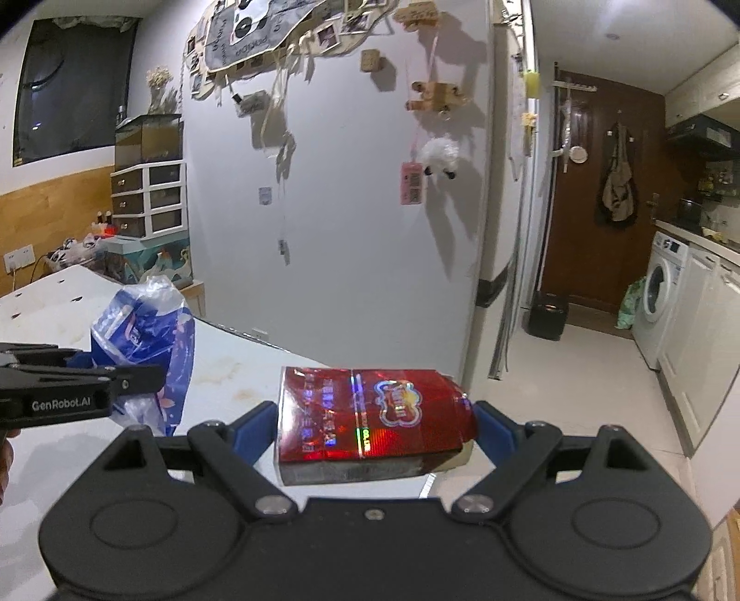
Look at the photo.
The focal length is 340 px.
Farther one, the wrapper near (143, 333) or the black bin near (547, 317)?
black bin
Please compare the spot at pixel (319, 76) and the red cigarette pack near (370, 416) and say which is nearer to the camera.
red cigarette pack near (370, 416)
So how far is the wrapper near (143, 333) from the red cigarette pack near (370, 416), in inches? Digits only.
7.5
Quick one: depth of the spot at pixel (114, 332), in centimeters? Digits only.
19.1
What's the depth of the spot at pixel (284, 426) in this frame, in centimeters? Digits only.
11.1
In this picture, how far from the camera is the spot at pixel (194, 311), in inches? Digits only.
51.7
